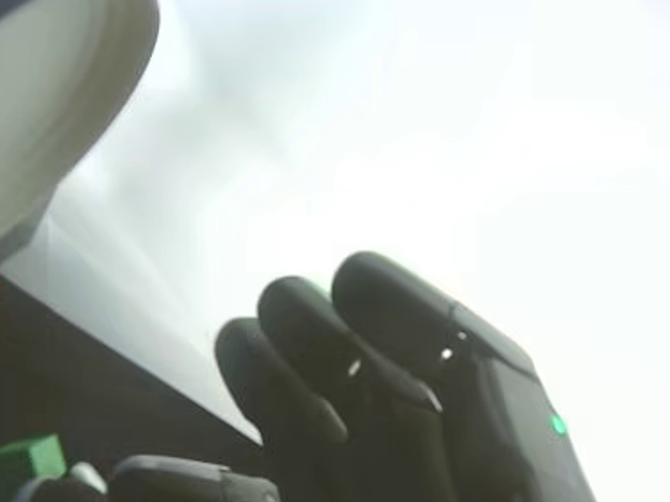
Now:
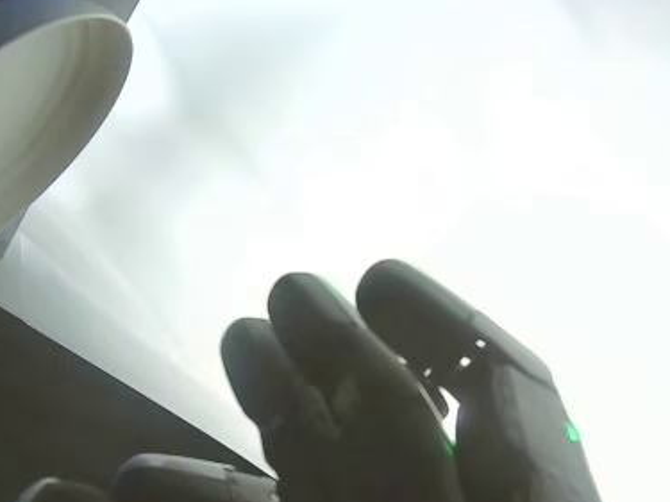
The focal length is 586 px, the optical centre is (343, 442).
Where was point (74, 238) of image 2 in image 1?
[101, 223]
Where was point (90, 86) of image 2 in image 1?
[117, 58]
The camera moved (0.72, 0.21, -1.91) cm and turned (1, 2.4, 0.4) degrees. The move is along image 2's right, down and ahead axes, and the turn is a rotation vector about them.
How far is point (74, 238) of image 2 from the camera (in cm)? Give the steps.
Same point in image 1: (101, 223)
Lens distortion: small
Corrected for the turn = (101, 223) rotated by (-1, -2.4, -0.4) degrees = (72, 232)
Disparity in y = 232 − 238 = -6 px, too small to triangulate
Depth ≈ 51.7 cm
